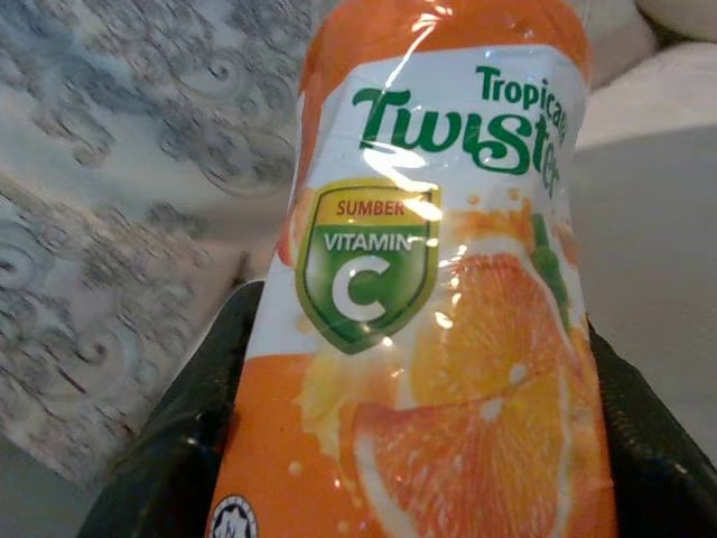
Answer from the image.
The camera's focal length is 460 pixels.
How far apart, point to point, are the spot at (573,25) and the spot at (343,172) in cm? Answer in JSON.

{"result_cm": 4.9}

Measure the spot at (413,517) to the spot at (78,146), straight line. Give it in cm. Answer in JSON.

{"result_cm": 42.9}

Tell me the distance between the spot at (124,136) and the spot at (347,308). Give it in cm. Answer in JSON.

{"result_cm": 41.8}

How far from the camera would you say the spot at (208,354) is in cm? Answer in JSON.

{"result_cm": 7.3}

The spot at (347,308) is less than 3 cm from camera, true? Answer in JSON.

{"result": false}

What depth does the camera see the spot at (343,172) at in cm? Answer in JSON.

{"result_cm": 6.9}

For this image, determine the depth of the spot at (78,146). Give it in cm. Answer in JSON.

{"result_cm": 38.3}

Which is at a greater distance from the camera, the spot at (413,517) or the spot at (124,136)? Answer in JSON.

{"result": "spot at (124,136)"}

